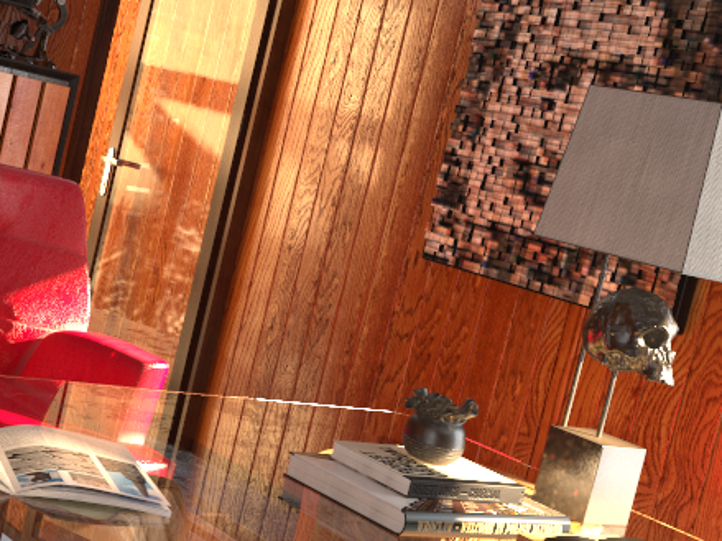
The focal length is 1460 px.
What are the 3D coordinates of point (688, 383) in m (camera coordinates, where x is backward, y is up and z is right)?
(-3.67, -0.28, 0.80)

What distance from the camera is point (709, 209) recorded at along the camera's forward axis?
7.75 feet

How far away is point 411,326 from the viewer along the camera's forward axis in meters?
4.40

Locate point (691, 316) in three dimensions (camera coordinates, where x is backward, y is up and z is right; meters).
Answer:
(-3.69, -0.11, 0.81)

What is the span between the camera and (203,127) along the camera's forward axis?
5.18 metres

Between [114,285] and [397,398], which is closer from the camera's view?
[397,398]

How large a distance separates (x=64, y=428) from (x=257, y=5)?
302cm

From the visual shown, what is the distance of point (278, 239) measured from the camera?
16.1 feet

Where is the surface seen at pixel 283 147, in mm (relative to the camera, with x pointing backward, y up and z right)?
(-4959, 420, -264)

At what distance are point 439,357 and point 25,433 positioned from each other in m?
2.32

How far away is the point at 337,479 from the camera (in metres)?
2.25

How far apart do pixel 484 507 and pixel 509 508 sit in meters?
0.05

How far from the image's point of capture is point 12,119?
13.3 ft

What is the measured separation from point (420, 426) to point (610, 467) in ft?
1.30

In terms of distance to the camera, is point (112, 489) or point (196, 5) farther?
point (196, 5)

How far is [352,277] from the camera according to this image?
4.62 metres

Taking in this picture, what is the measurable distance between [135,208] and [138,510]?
3527 mm

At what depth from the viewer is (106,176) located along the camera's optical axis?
5.45 meters

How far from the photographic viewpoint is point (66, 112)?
4.20m

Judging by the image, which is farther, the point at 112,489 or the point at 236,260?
the point at 236,260

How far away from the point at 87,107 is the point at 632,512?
2470 mm

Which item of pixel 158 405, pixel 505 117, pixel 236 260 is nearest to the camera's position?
pixel 158 405

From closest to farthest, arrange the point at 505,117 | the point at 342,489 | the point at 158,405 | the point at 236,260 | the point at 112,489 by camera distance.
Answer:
the point at 112,489 < the point at 342,489 < the point at 158,405 < the point at 505,117 < the point at 236,260
